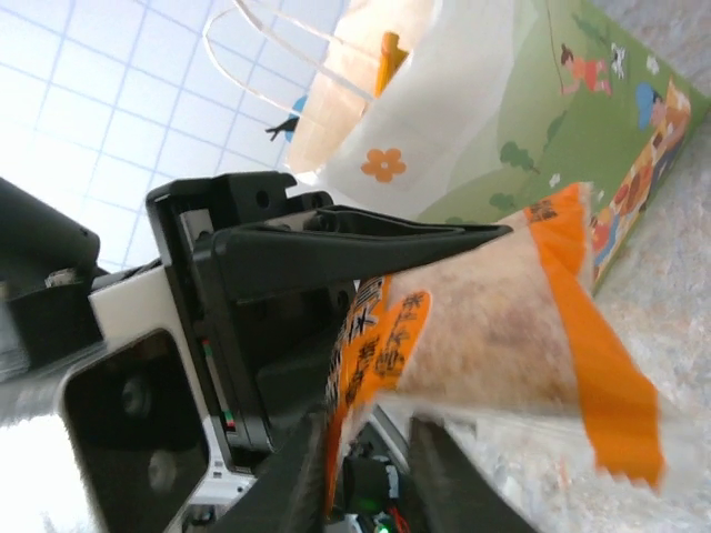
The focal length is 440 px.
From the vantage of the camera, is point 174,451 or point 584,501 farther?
point 584,501

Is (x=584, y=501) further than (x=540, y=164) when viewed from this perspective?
Yes

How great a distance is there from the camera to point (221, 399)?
14.2 cm

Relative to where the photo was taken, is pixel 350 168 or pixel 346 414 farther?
pixel 350 168

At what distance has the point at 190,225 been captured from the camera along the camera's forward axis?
13.9 cm

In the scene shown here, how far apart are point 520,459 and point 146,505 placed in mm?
375

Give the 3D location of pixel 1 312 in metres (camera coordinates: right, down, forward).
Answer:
(-0.070, 0.009, 0.084)

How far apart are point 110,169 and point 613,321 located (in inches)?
25.52

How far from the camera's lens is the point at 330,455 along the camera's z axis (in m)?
0.09

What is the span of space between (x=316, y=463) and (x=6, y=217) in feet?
0.48

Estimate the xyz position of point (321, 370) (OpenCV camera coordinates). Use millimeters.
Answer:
(-11, 30, 125)

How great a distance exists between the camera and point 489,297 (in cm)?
8.9

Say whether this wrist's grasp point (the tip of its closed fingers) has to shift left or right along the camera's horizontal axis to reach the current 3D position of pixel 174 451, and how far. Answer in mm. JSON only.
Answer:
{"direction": "left", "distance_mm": 46}

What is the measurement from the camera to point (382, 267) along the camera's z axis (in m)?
0.12

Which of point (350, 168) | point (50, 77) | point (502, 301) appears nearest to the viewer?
point (502, 301)

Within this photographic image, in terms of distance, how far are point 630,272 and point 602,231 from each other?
0.06 meters

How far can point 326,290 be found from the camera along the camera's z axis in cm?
16.5

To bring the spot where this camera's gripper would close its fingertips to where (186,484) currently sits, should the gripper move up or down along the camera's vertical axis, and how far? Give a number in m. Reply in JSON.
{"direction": "down", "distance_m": 0.018}

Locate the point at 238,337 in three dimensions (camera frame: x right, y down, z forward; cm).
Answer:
(-3.6, 2.1, 12.9)

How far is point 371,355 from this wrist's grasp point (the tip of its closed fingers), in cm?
1.5

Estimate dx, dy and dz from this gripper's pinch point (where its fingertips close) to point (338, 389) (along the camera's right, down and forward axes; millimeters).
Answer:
(-7, -7, 5)

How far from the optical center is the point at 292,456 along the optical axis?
6.9cm

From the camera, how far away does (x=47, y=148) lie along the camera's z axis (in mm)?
582

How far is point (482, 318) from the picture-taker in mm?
87

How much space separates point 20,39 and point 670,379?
782mm

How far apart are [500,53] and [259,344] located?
191 millimetres

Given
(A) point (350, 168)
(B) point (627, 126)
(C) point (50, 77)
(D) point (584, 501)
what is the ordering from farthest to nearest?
(C) point (50, 77) → (D) point (584, 501) → (B) point (627, 126) → (A) point (350, 168)
